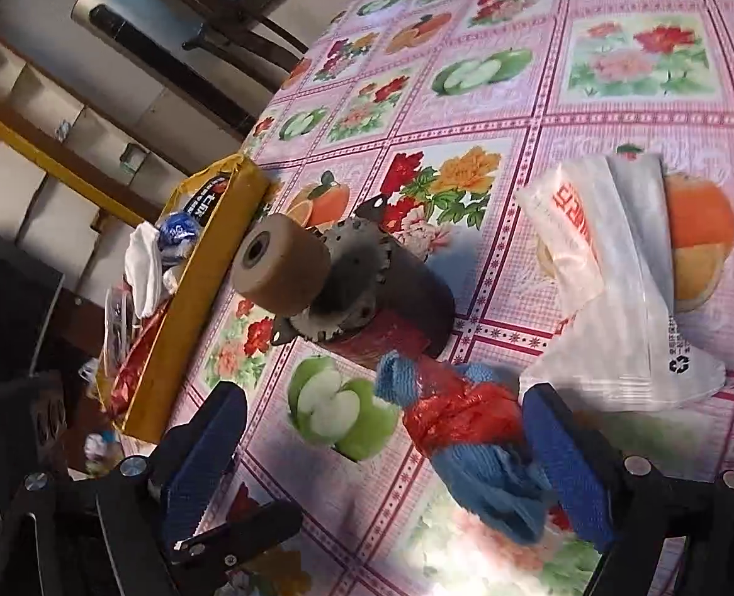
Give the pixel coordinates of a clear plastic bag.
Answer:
[611, 281]

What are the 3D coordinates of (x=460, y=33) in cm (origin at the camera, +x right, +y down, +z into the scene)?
(8.5, -24.6, 29.2)

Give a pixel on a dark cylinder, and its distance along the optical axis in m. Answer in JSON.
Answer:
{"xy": [372, 299], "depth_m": 0.141}

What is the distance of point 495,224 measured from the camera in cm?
18.4

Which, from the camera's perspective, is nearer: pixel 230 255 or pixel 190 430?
pixel 190 430

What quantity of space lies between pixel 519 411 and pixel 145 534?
4.46 inches

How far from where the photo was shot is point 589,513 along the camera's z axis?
0.207 feet

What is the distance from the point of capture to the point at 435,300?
0.17 m

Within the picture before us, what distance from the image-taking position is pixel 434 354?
0.569 feet

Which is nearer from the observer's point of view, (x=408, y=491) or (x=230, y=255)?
(x=408, y=491)

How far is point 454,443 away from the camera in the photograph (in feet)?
0.39

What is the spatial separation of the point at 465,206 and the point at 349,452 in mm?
144

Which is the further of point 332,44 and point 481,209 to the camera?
point 332,44

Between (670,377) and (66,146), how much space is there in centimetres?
241.0

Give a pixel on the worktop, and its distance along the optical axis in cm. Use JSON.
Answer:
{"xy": [655, 98], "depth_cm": 14.0}

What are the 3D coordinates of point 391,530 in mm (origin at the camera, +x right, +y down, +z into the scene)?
(10, 103, 149)

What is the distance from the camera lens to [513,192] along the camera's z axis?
0.18m

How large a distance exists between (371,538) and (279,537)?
0.136 feet

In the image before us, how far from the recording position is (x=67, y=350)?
172.1 centimetres

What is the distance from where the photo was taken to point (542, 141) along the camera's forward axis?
0.598 feet
